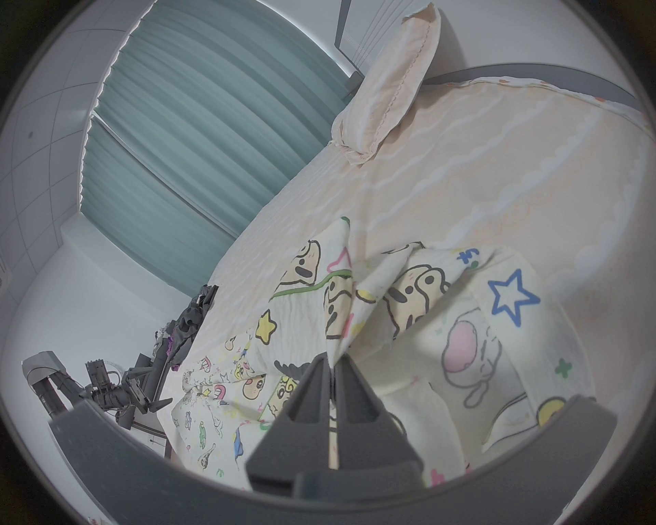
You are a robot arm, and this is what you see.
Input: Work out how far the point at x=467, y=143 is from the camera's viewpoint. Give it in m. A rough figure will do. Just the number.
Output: 0.15
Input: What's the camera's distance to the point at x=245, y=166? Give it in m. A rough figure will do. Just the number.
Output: 1.32
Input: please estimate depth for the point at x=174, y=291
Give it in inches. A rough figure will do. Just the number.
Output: 85
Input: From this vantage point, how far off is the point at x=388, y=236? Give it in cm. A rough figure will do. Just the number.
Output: 16
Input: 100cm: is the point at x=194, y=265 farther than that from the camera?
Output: Yep
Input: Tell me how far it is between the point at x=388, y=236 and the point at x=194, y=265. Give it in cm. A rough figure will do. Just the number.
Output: 245
